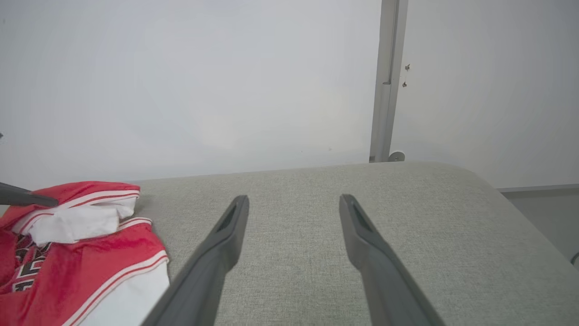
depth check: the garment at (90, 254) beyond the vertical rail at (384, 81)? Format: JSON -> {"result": false}
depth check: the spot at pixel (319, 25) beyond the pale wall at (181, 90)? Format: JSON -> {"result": false}
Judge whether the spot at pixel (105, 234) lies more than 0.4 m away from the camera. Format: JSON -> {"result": false}
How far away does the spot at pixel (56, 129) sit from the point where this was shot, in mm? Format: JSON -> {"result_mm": 571}
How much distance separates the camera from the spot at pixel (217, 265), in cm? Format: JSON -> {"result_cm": 7.5}
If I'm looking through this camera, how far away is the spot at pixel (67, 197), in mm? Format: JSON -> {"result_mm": 273}
